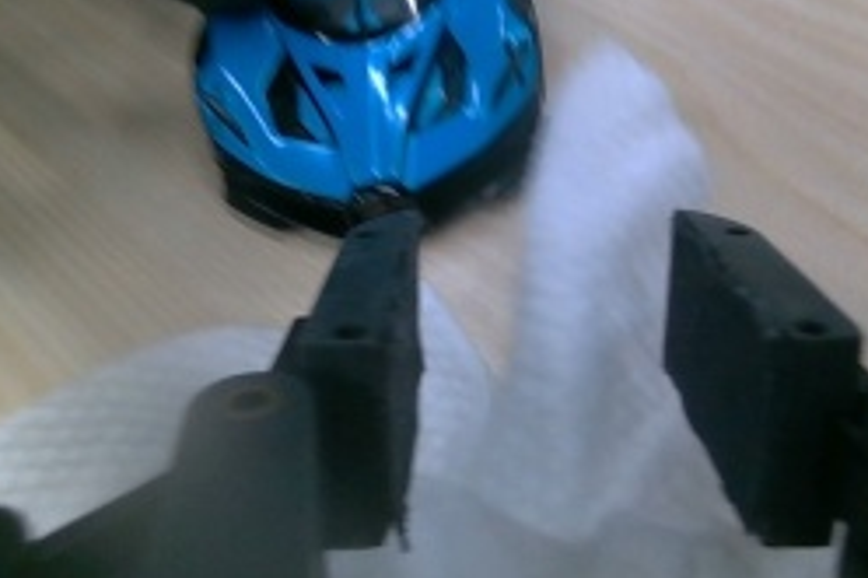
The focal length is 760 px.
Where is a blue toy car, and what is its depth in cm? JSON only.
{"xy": [369, 85], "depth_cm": 14.1}
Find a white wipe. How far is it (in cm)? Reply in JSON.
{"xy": [579, 544], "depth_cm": 11.8}
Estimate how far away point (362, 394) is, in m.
0.071
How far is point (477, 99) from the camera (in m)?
0.139
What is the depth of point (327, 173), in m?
0.139
